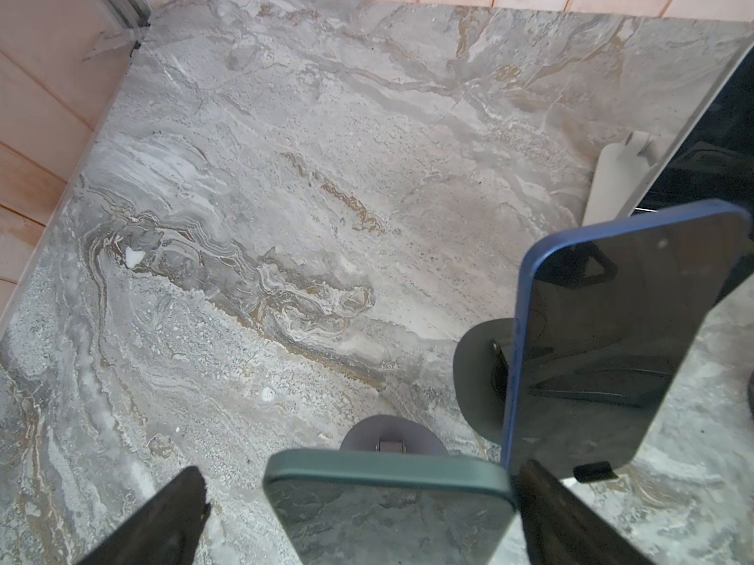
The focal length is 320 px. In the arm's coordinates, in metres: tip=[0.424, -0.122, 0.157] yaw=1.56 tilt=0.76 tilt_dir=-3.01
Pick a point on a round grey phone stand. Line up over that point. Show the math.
Round grey phone stand: at (394, 442)
Going straight down, the gripper lands at: (356, 484)
Error right in the image: about 0.009 m
Error up in the image: about -0.006 m (measured parallel to the ground, though from here the point appears above the landing spot)
Image right, in the arm's axes = (cos(yaw), sin(yaw)) = (cos(1.56), sin(1.56)) = (0.011, 1.000)
Image up, in the arm's axes = (-sin(yaw), cos(yaw)) = (-1.000, 0.011)
Move = error right * image right + error up * image up = 0.009 * (0.011, 1.000) + (-0.006) * (-1.000, 0.011) = (0.006, 0.009) m
New position = tip + move = (0.424, -0.122) + (0.006, 0.009) = (0.430, -0.113) m
Distance to move = sqrt(0.006^2 + 0.009^2) = 0.011 m
Lined up before the move (within 0.02 m)? 0.011 < 0.02, so yes
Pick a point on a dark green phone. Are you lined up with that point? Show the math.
Dark green phone: at (389, 503)
Going straight down, the gripper lands at: (356, 484)
Error right in the image: about 0.010 m
Error up in the image: about -0.003 m
Image right, in the arm's axes = (cos(yaw), sin(yaw)) = (cos(1.56), sin(1.56)) = (0.011, 1.000)
Image up, in the arm's axes = (-sin(yaw), cos(yaw)) = (-1.000, 0.011)
Move = error right * image right + error up * image up = 0.010 * (0.011, 1.000) + (-0.003) * (-1.000, 0.011) = (0.003, 0.010) m
New position = tip + move = (0.424, -0.122) + (0.003, 0.010) = (0.427, -0.112) m
Distance to move = sqrt(0.003^2 + 0.010^2) = 0.010 m
Lined up (within 0.02 m)? 0.010 < 0.02, so yes
